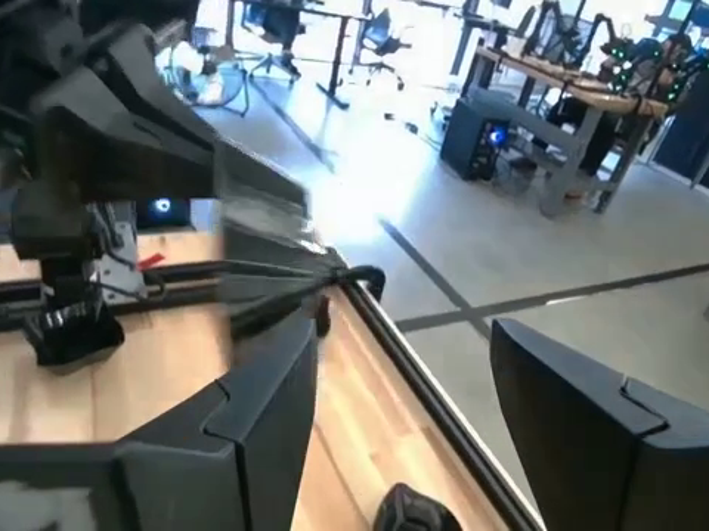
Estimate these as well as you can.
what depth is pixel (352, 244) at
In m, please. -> 2.6 m
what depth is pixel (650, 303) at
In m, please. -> 2.7 m
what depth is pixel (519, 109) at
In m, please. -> 3.5 m
